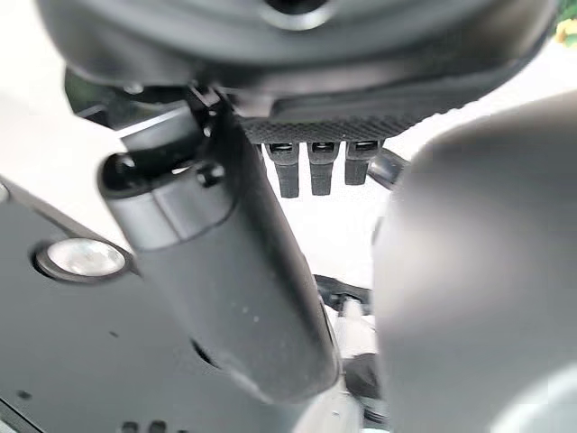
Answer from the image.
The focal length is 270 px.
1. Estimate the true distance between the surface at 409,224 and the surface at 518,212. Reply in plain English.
The surface at 518,212 lies at a distance from the surface at 409,224 of about 2.9 cm.
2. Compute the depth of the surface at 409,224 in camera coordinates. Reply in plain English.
From where the picture was taken, the surface at 409,224 is about 9.3 cm away.
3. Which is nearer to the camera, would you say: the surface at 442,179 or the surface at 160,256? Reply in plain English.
Of the surface at 442,179 and the surface at 160,256, the camera is closer to the surface at 160,256.
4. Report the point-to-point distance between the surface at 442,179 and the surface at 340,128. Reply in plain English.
The surface at 340,128 lies at a distance from the surface at 442,179 of about 4.0 cm.
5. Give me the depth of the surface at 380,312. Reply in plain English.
The surface at 380,312 lies at roughly 10.6 cm from the camera.
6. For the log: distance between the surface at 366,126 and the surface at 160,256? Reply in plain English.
The surface at 160,256 lies at a distance from the surface at 366,126 of about 6.4 cm.
